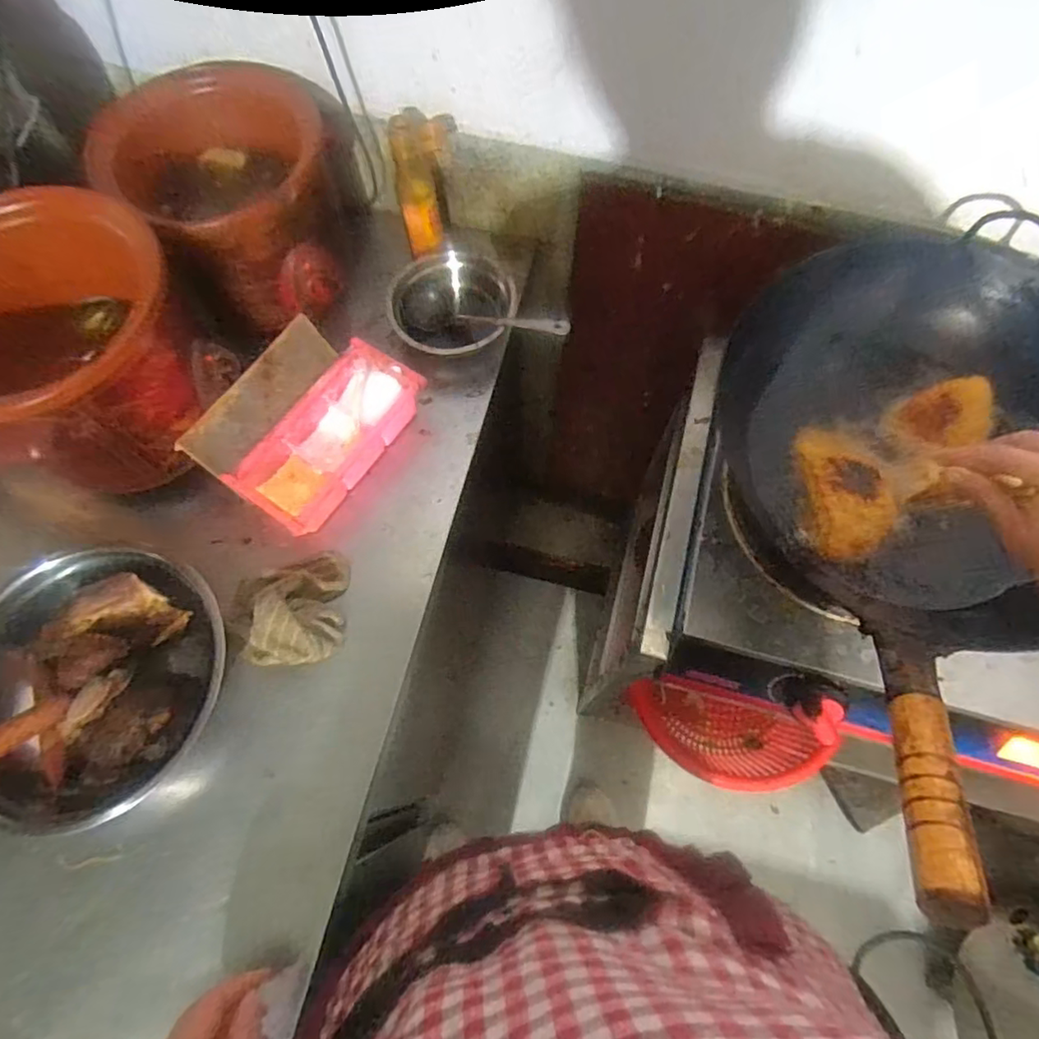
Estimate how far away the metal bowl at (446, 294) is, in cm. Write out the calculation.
Edges: (387, 302), (518, 302)
True size: about 15.9 cm
Size in pixels = 518 - 387 = 131 px
Focal length: about 610 px
Distance from the camera = focal length * true size / size in pixels = 610 * 15.9 / 131 = 74.0 cm
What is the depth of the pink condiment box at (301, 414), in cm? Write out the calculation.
Edges: (367, 343), (238, 496)
True size: about 21.5 cm
Size in pixels = sqrt((367 - 238)^2 + (496 - 343)^2) = 200 px
Distance from the camera = focal length * true size / size in pixels = 610 * 21.5 / 200 = 65.6 cm
